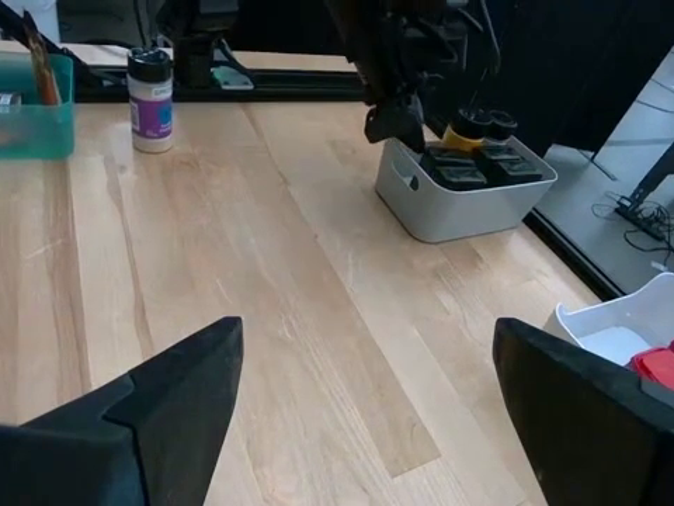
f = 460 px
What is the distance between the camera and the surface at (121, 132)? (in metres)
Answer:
about 0.568m
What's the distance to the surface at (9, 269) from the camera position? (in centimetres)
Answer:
about 38.6cm
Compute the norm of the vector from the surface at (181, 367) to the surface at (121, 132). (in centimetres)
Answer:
about 57.8cm
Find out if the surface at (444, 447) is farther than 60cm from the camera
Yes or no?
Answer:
no
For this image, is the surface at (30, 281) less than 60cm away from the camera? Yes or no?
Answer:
yes
